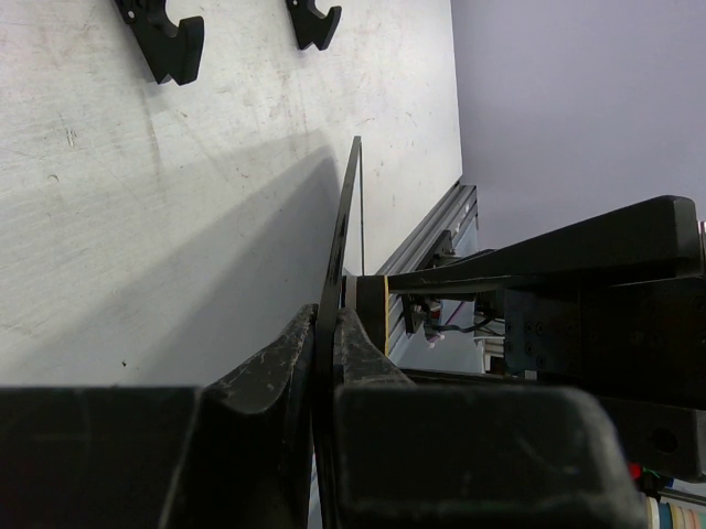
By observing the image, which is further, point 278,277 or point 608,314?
point 278,277

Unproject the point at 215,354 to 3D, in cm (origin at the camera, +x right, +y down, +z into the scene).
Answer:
(-8.1, 5.4, 27.1)

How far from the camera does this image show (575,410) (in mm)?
32

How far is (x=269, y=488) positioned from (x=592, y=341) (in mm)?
150

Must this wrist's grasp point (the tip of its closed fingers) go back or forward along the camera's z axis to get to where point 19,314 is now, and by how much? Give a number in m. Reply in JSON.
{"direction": "forward", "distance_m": 0.025}

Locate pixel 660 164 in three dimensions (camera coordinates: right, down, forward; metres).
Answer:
(0.502, -0.165, 0.681)

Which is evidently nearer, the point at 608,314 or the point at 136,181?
the point at 608,314

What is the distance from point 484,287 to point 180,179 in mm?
172

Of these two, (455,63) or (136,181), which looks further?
(455,63)

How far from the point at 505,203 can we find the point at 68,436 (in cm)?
86.6

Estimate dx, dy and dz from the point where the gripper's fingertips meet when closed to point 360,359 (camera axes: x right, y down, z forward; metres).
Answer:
(0.009, 0.003, -0.054)

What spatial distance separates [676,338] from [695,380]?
0.013m

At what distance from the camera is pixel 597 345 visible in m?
0.165

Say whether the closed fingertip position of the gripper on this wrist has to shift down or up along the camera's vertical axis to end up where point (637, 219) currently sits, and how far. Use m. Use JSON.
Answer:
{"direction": "up", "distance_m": 0.033}

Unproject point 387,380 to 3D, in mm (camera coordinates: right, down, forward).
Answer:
(8, 21, 82)

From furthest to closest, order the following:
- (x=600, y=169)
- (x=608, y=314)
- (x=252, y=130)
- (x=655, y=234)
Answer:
1. (x=600, y=169)
2. (x=252, y=130)
3. (x=608, y=314)
4. (x=655, y=234)

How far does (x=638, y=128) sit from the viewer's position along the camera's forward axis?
2.202 feet

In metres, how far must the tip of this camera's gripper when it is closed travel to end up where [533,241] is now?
0.084

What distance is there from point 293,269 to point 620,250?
0.237 m

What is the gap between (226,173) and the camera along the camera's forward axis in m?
0.271

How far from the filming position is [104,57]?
0.199m

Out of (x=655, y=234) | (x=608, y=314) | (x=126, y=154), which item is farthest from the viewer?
(x=126, y=154)

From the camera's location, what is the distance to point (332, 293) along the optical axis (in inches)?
5.48

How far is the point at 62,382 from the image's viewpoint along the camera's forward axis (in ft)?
0.624

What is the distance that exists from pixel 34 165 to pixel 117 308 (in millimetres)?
73

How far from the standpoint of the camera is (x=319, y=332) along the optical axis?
0.126 m

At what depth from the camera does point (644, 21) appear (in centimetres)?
60.9
